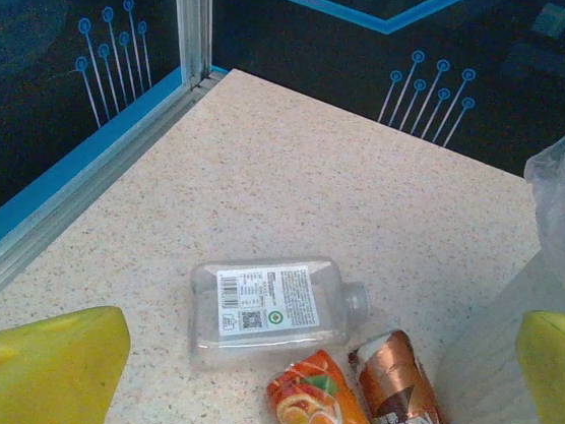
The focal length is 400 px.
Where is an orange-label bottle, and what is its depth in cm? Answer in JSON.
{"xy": [306, 399], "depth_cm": 29.3}
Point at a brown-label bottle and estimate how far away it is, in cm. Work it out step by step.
Position in the image: (397, 388)
Opposite edges: (364, 398), (426, 377)
Span in the image = sqrt((426 - 364)^2 + (398 - 377)^2) = 65 px
Real span: about 5.4 cm
Distance from the camera = focal length * real span / span in the image = 400 * 5.4 / 65 = 33.2 cm
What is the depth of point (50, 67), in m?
0.416
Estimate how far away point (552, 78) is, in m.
0.510
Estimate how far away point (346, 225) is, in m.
0.484
